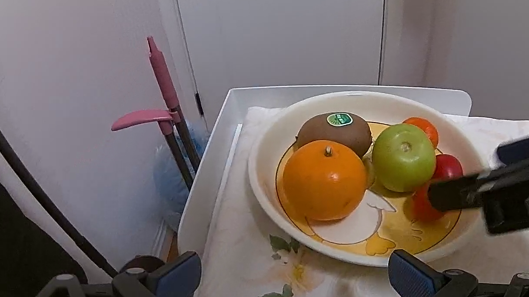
One statement says the kiwi is right of the image centre; another says it is left. Which should be accepted, the second or the first?
=> the first
To crop the kiwi out of the photo while keeping the tangerine at (324, 176), which edge should you trim from: bottom or top?
=> top
A person stands in front of the camera, facing it. Which of their hands, right or left, is nearer to the kiwi?
=> left
